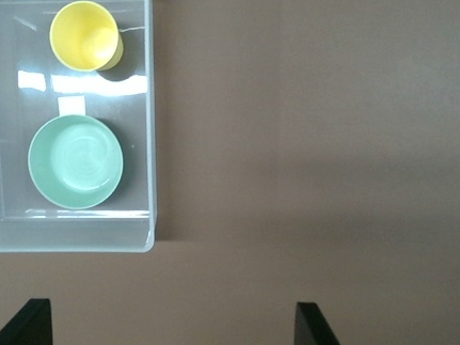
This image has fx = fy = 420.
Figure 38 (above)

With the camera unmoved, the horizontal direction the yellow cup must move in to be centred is right.
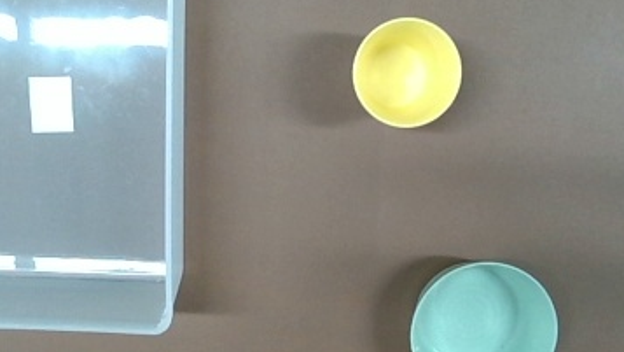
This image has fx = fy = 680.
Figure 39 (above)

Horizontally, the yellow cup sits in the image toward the right.
